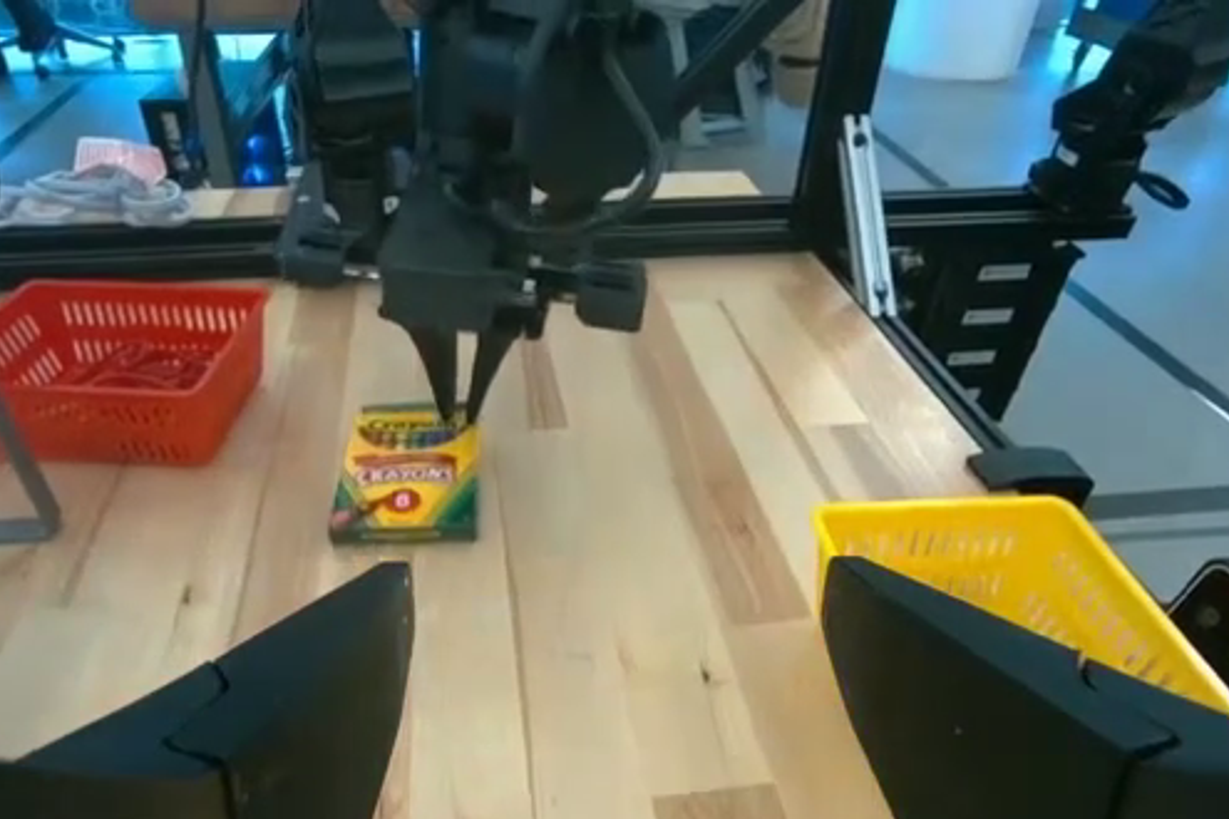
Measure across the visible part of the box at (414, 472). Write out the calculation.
Actual size ≈ 7.1 cm
Opposite edges: (341, 472), (475, 472)
Size in the image = 475 - 341 = 134 px
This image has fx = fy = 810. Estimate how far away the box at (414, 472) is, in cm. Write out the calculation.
Distance = focal length * actual size / size in the image = 810 * 7.1 / 134 = 42.9 cm
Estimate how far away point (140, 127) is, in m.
3.031
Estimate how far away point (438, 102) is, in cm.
33.3
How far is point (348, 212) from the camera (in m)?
0.587
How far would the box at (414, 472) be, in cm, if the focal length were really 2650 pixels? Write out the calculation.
Distance = focal length * actual size / size in the image = 2650 * 7.1 / 134 = 140.4 cm
